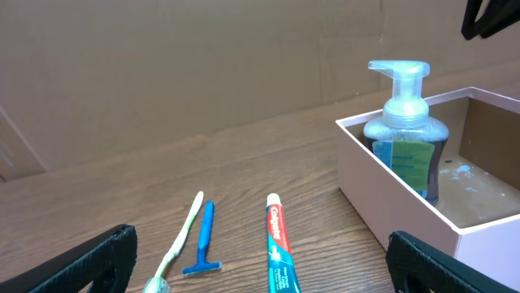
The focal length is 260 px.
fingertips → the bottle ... 222 millimetres
